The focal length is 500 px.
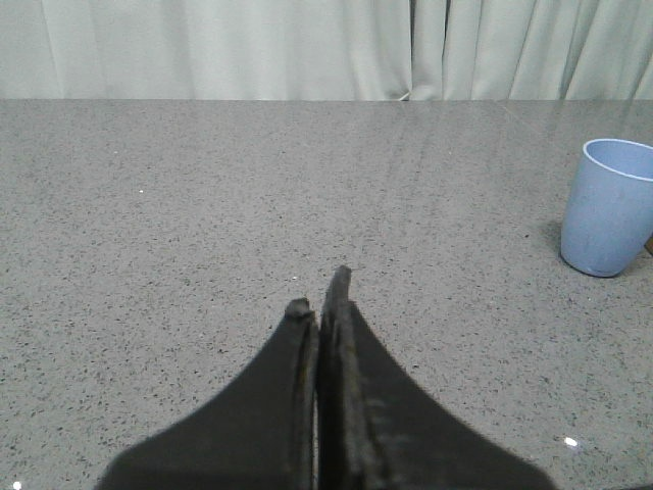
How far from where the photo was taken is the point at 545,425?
1.047 ft

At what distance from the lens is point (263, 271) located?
432 mm

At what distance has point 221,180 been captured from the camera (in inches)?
22.26

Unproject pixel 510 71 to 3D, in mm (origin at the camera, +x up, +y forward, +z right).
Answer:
(249, 836, 304)

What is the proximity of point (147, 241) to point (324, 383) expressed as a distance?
1.279 ft

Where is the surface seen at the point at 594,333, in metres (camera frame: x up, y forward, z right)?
(-0.086, 0.391, 0.207)

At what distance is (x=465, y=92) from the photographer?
843 millimetres

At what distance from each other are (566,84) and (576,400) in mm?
692

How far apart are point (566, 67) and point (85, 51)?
0.764 m

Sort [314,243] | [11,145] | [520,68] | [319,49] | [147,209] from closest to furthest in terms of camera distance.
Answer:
[314,243]
[147,209]
[11,145]
[319,49]
[520,68]

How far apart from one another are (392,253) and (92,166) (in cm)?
35.7

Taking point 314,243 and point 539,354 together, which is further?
point 314,243

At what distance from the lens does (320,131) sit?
70.0cm

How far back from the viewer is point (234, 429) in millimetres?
66

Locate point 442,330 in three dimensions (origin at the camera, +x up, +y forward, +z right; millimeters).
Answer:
(-83, 385, 88)

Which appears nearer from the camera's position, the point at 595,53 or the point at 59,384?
the point at 59,384

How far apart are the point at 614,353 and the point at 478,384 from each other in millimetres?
116

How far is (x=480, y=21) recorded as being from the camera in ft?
2.593

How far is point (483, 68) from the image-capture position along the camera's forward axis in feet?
2.714

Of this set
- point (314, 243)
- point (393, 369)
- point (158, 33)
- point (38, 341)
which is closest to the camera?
point (393, 369)

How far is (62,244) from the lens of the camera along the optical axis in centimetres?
44.7

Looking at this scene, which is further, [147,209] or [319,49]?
[319,49]
